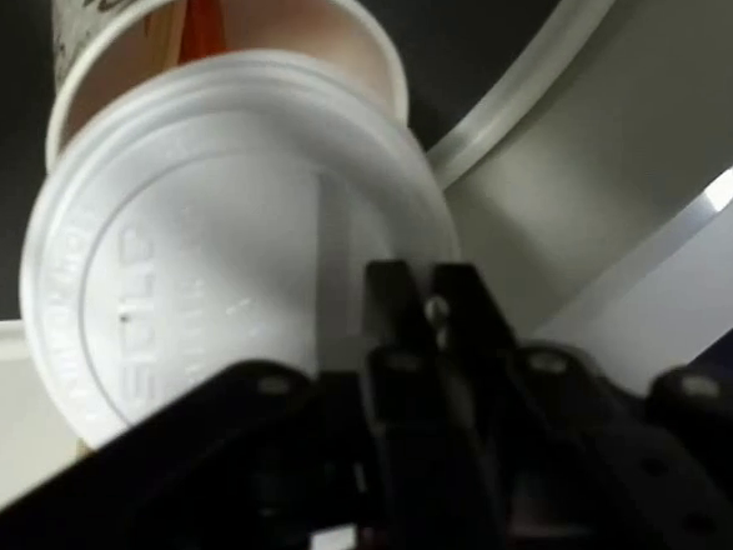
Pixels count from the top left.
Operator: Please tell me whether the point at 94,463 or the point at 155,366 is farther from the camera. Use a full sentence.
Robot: As for the point at 94,463 and the point at 155,366, the farther away is the point at 155,366.
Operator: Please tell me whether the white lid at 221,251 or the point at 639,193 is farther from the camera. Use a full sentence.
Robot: As for the white lid at 221,251 and the point at 639,193, the farther away is the point at 639,193.
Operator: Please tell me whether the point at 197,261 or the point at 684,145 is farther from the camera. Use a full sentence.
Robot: As for the point at 197,261 and the point at 684,145, the farther away is the point at 684,145.
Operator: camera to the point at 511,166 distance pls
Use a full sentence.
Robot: From the viewpoint of this photo, the point at 511,166 is 39.9 centimeters away.
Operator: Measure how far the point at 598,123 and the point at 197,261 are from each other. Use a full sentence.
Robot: The point at 598,123 and the point at 197,261 are 25.5 centimeters apart.
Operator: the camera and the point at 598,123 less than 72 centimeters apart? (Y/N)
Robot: Y
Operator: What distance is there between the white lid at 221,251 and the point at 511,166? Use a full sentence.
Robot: The vector from the white lid at 221,251 to the point at 511,166 has a length of 24.8 centimeters.
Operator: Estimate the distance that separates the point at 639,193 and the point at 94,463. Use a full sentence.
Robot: The distance of the point at 639,193 from the point at 94,463 is about 30.1 centimeters.
